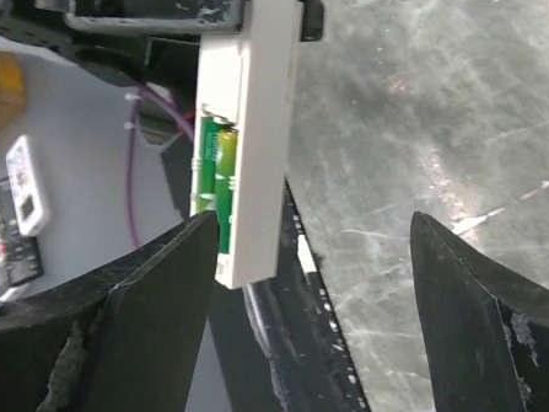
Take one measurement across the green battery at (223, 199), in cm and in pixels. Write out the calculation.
Physical size: about 4.3 cm
Edges: (221, 252), (227, 129)
Size in pixels = sqrt((227 - 221)^2 + (252 - 129)^2) = 123 px
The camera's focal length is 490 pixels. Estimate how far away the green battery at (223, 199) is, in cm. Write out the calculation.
Distance = focal length * physical size / size in pixels = 490 * 4.3 / 123 = 17.1 cm
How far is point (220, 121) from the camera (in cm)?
16.4
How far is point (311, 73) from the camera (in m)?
0.402
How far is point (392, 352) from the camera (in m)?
0.323
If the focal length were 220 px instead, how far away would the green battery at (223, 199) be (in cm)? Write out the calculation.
Distance = focal length * physical size / size in pixels = 220 * 4.3 / 123 = 7.7 cm
